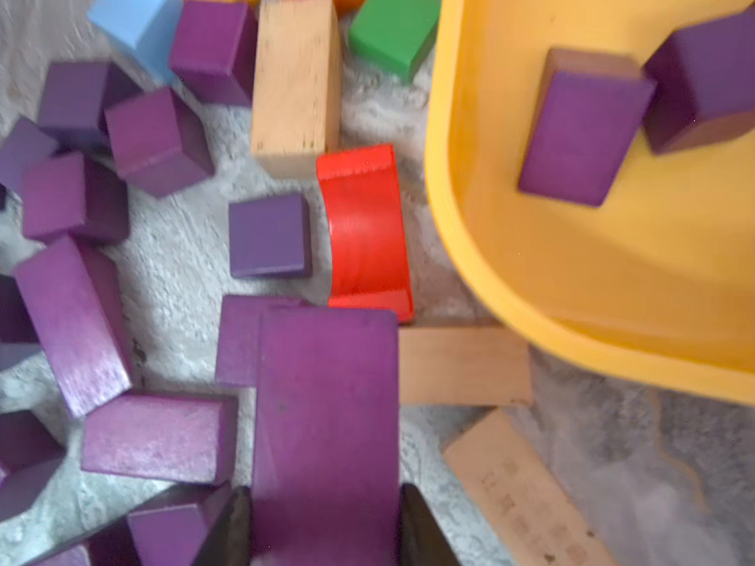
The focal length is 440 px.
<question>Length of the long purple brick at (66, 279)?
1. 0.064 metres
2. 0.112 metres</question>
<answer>1</answer>
